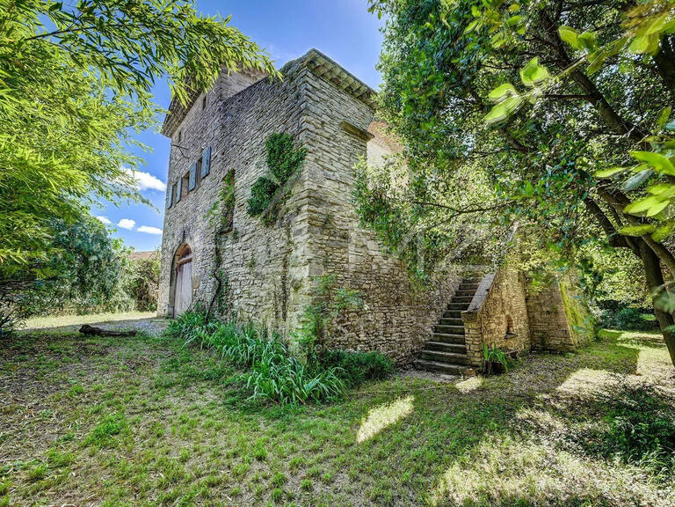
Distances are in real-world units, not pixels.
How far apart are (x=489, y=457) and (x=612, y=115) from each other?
323 centimetres

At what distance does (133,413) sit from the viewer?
338 cm

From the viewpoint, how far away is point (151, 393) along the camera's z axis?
155 inches

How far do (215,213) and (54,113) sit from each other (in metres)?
4.42

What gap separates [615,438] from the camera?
9.61 feet

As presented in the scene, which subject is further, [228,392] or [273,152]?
[273,152]

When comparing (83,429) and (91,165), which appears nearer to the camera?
(83,429)

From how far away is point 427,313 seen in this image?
687 cm

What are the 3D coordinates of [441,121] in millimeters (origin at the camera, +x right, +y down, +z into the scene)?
(1280, -1615, 3354)

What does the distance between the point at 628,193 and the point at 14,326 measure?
37.0 ft

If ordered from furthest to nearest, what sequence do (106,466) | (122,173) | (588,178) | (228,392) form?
(122,173)
(228,392)
(106,466)
(588,178)

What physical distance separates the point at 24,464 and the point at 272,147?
219 inches

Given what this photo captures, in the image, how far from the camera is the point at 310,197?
5.05 m

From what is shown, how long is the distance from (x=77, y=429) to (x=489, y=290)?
284 inches

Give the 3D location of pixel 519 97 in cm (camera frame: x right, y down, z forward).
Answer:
(48, -41, 72)

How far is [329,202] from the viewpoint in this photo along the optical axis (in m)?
5.30

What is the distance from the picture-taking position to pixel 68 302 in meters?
10.6

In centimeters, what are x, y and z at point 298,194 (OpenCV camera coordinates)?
(-75, -112, 523)

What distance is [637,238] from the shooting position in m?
2.64

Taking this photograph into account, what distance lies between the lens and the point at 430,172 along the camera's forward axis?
13.5 ft

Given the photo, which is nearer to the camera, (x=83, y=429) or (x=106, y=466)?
(x=106, y=466)

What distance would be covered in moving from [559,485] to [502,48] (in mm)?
3796

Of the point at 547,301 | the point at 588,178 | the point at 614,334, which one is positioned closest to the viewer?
the point at 588,178
